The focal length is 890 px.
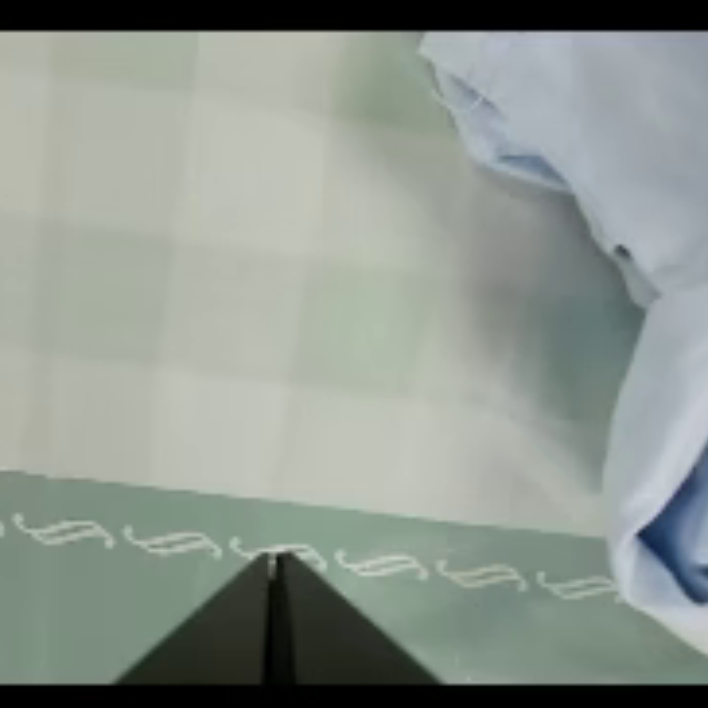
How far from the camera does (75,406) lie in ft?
0.91

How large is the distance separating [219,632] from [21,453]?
158 mm

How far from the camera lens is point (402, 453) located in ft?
0.98

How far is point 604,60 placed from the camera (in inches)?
10.51

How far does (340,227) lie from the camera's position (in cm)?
27.3

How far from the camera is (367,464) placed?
0.30 metres

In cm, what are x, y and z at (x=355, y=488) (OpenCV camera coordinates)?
(0.1, 4.5, 30.0)

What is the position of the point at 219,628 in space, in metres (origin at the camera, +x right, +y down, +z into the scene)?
(-0.022, 0.046, 0.146)

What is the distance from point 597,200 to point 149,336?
141 mm

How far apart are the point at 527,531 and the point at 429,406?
0.198 feet

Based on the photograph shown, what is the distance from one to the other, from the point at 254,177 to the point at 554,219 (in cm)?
9.3

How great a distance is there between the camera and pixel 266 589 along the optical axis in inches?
6.63

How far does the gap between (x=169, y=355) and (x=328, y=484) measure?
69 mm

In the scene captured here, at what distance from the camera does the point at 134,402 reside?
0.914ft

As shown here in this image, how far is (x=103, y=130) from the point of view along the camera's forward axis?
25.3cm

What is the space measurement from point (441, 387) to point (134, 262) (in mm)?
106

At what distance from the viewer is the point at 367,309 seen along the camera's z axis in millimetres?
283

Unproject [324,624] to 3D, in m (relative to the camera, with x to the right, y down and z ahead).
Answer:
(-0.005, 0.046, 0.151)
